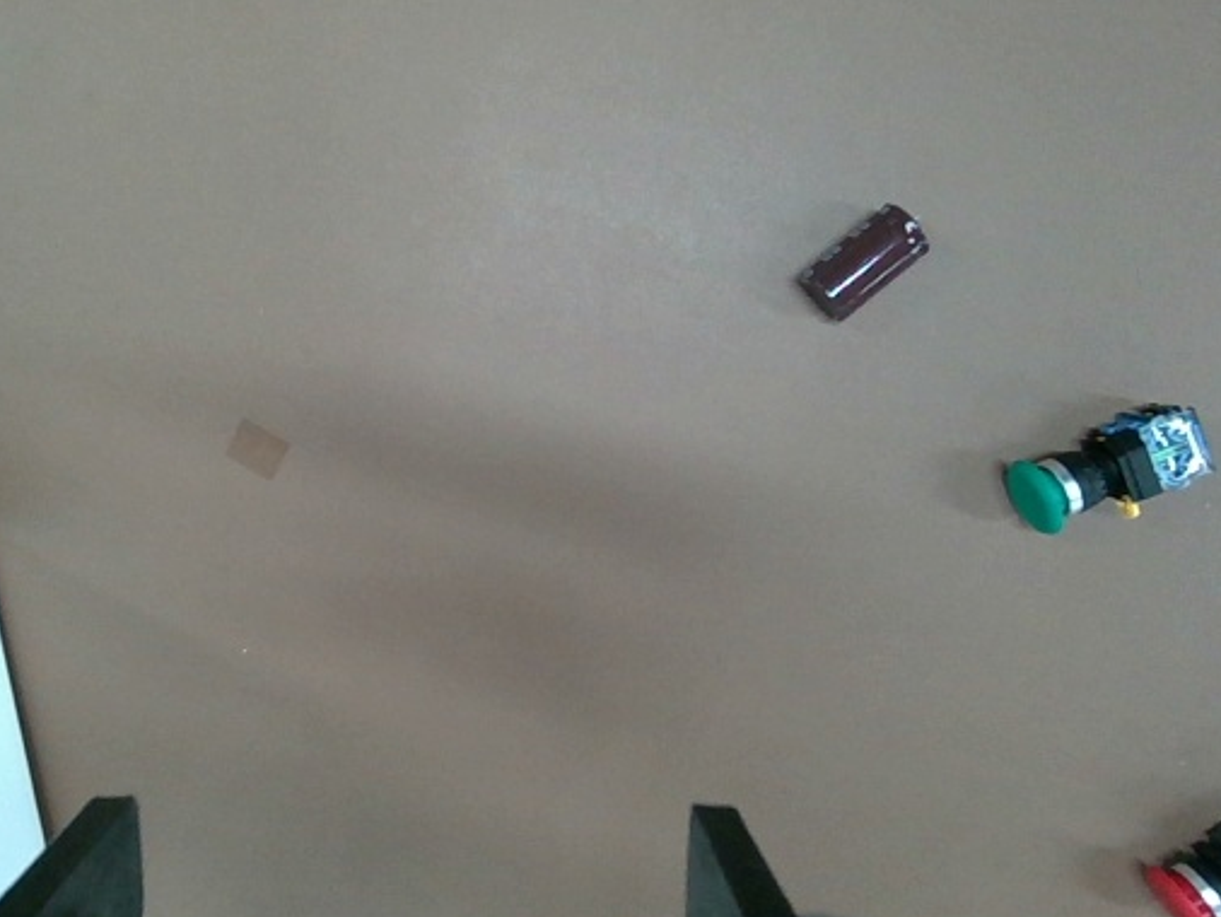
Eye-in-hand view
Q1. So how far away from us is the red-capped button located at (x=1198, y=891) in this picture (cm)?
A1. 46.4

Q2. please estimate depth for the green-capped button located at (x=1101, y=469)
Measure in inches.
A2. 17.1

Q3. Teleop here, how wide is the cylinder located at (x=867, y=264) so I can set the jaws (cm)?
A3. 3.0

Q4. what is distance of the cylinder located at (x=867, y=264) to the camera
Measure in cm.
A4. 42.8

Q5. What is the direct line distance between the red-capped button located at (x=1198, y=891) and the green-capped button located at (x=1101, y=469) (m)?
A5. 0.224

